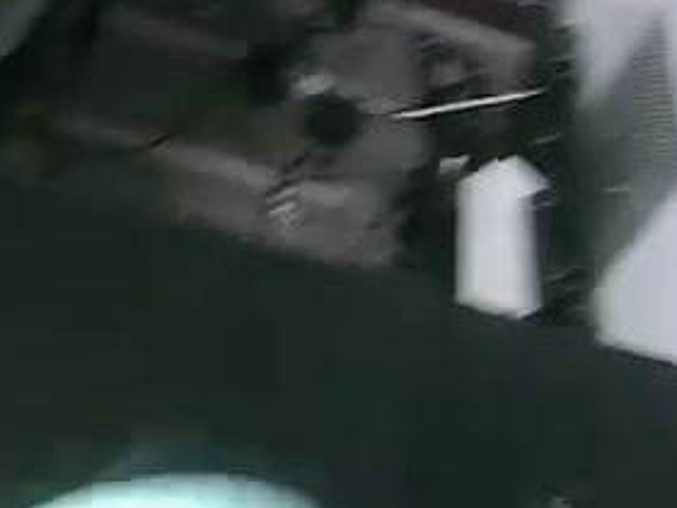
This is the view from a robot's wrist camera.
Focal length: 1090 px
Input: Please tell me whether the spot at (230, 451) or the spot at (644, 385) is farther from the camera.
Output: the spot at (644, 385)
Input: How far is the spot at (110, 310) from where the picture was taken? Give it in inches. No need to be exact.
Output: 17 in
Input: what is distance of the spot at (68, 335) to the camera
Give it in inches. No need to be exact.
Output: 16 in
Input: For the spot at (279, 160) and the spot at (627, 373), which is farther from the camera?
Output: the spot at (279, 160)
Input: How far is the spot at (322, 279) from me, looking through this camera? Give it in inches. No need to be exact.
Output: 18 in
